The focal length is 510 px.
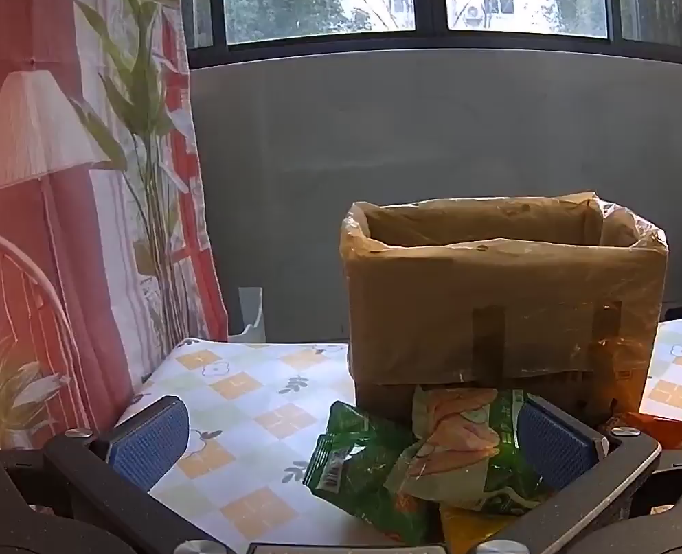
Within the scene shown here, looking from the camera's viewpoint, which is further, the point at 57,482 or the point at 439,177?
the point at 439,177

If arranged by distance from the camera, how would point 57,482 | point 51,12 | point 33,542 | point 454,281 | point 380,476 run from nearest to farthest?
point 33,542
point 57,482
point 380,476
point 454,281
point 51,12

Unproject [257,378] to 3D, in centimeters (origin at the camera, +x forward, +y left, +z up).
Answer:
(66.3, 11.1, -13.3)

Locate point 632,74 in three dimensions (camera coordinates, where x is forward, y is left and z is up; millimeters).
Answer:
(1528, -1045, 733)

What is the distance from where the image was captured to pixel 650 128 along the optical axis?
62.65 inches

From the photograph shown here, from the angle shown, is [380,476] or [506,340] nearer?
[380,476]

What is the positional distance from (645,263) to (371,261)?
0.790ft

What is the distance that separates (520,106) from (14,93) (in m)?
1.52

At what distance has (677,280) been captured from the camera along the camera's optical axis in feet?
5.87

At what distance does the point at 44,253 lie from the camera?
0.49 m

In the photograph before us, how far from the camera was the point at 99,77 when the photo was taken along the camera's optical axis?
58.6 centimetres

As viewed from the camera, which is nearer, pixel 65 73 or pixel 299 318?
pixel 65 73

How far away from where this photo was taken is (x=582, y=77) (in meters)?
1.53

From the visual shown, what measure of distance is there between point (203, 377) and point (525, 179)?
53.42 inches

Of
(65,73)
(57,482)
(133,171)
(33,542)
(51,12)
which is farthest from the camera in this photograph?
(133,171)

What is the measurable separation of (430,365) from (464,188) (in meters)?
1.31

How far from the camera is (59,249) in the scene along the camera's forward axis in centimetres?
51.7

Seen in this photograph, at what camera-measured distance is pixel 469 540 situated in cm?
32.7

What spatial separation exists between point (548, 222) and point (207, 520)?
0.49 metres

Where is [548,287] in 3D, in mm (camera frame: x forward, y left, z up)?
(404, -173, -9)

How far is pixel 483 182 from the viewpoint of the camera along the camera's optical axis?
1652 millimetres

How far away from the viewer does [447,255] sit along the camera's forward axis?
16.14 inches

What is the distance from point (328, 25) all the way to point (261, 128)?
43.8cm
